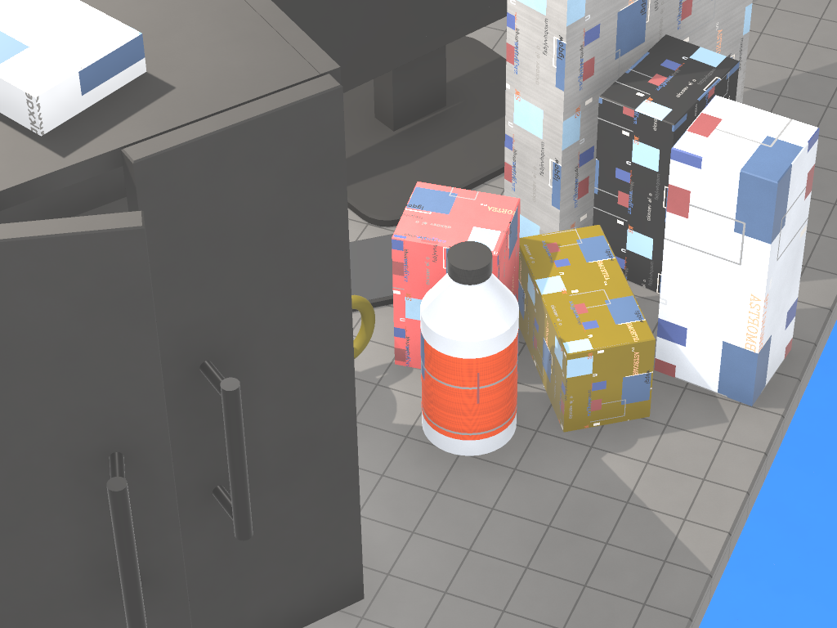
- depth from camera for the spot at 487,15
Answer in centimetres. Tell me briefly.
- 183 cm, roughly.
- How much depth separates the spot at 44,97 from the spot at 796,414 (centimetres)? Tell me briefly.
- Estimated 149 cm.
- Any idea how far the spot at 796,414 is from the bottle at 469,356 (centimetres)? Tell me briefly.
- It's about 121 cm.
